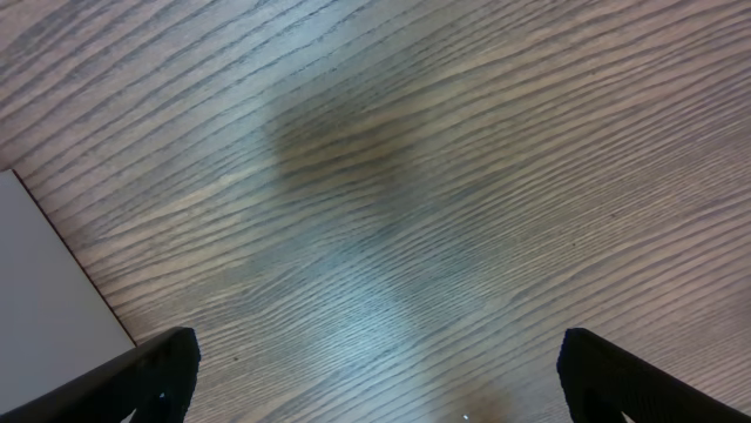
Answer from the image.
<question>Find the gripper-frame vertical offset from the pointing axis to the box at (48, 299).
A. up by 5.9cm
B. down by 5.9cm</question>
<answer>B. down by 5.9cm</answer>
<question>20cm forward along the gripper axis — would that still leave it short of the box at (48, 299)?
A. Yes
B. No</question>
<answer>B. No</answer>
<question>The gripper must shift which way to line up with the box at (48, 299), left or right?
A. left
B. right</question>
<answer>A. left</answer>
